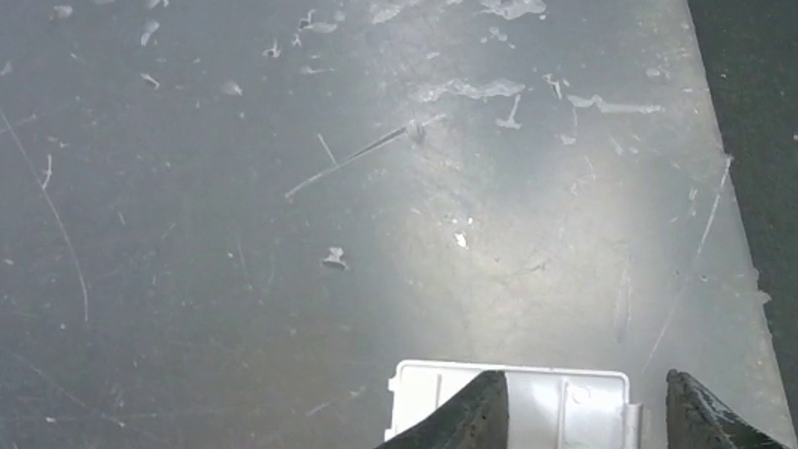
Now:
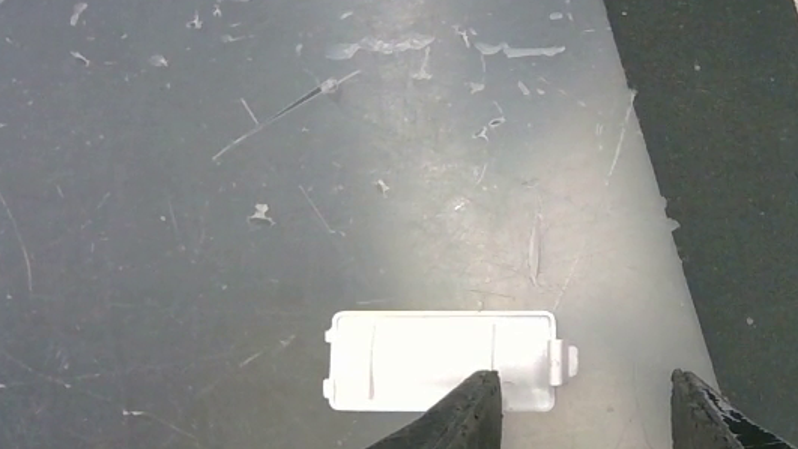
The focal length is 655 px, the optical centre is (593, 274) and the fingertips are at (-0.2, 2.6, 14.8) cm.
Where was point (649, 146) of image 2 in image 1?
[744, 215]
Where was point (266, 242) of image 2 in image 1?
[339, 287]
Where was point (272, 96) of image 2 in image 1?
[351, 135]
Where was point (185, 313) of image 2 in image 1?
[250, 355]
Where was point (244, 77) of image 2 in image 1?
[322, 112]
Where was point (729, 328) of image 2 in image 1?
out of view
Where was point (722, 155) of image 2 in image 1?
out of view
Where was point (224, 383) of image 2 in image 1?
[289, 432]
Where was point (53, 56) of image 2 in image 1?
[120, 76]
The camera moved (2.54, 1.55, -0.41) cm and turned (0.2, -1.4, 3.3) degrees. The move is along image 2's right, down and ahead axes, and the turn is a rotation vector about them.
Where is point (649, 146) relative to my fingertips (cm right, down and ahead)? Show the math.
Same point in image 1: (744, 215)
Lens distortion: small
With the camera's turn undone = (744, 215) rotated by (-0.2, 1.4, -3.3) degrees = (757, 208)
Shift in x = 757 - 649 = 108 px
Pixels from centre = 757 - 593 = 164 px
Depth = (focal length * move right - pixels from centre * move ahead) / shift = (655 * 2.54 - 164 * (-0.41)) / 108 = (1663.7 - (-67.24)) / 108 = 1730.94 / 108 = 16.0 cm
Right of the camera = (x - centre x) * depth / focal length = (649 - 593) * 16.0 / 655 = 1.4 cm
Down from the camera = (y - centre y) * depth / focal length = (146 - 274) * 16.0 / 655 = -3.1 cm
From the fingertips = (right, down, depth) - fingertips = (1.4, -3.1, 16.0) - (-0.2, 2.6, 14.8) = (1.6, -5.7, 1.2) cm
Between the fingers? no
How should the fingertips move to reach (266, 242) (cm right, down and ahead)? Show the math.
Same point in image 1: (339, 287)
Lens distortion: small
With the camera's turn undone = (339, 287) rotated by (-0.2, 1.4, -3.3) degrees = (358, 303)
Shift in x = 358 - 266 = 92 px
Pixels from centre = 358 - 593 = -235 px
Depth = (focal length * move right - pixels from centre * move ahead) / shift = (655 * 2.54 - (-235) * (-0.41)) / 92 = (1663.7 - 96.35) / 92 = 1567.35 / 92 = 17.0 cm
Right of the camera = (x - centre x) * depth / focal length = (266 - 593) * 17.0 / 655 = -8.5 cm
Down from the camera = (y - centre y) * depth / focal length = (242 - 274) * 17.0 / 655 = -0.8 cm
From the fingertips = (right, down, depth) - fingertips = (-8.5, -0.8, 17.0) - (-0.2, 2.6, 14.8) = (-8.3, -3.4, 2.2) cm
Between the fingers? no
